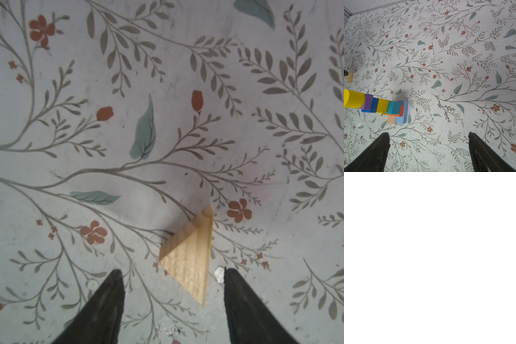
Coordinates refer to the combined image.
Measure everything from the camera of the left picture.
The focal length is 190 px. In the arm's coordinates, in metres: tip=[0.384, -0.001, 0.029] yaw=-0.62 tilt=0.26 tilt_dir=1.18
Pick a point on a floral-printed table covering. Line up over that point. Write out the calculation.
Floral-printed table covering: pixel (303, 179)
Where the gripper would land: (176, 262)
Error right in the picture ≈ 0.072 m
Error up in the picture ≈ 0.042 m
Picture right, in the arm's axes = (cos(yaw), sin(yaw)) = (cos(-0.62), sin(-0.62)) = (0.814, -0.581)
Picture up, in the arm's axes = (-sin(yaw), cos(yaw)) = (0.581, 0.814)
Move = error right × picture right + error up × picture up = 0.072 × (0.814, -0.581) + 0.042 × (0.581, 0.814) = (0.083, -0.008) m
New position = tip + move = (0.384, -0.001) + (0.083, -0.008) = (0.467, -0.009) m
Length of the move = √(0.083² + (-0.008)²) = 0.083 m
Lined up before the move (within 0.02 m)? 0.083 ≥ 0.02, so no
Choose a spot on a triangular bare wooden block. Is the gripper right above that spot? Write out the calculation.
Triangular bare wooden block: pixel (189, 256)
Where the gripper would land: (176, 262)
Error right in the picture ≈ 0.008 m
Error up in the picture ≈ 0.004 m
Picture right, in the arm's axes = (cos(yaw), sin(yaw)) = (cos(-0.62), sin(-0.62)) = (0.814, -0.581)
Picture up, in the arm's axes = (-sin(yaw), cos(yaw)) = (0.581, 0.814)
Move = error right × picture right + error up × picture up = 0.008 × (0.814, -0.581) + 0.004 × (0.581, 0.814) = (0.009, -0.001) m
New position = tip + move = (0.384, -0.001) + (0.009, -0.001) = (0.393, -0.002) m
Length of the move = √(0.009² + (-0.001)²) = 0.009 m
Lined up (within 0.02 m)? 0.009 < 0.02, so yes
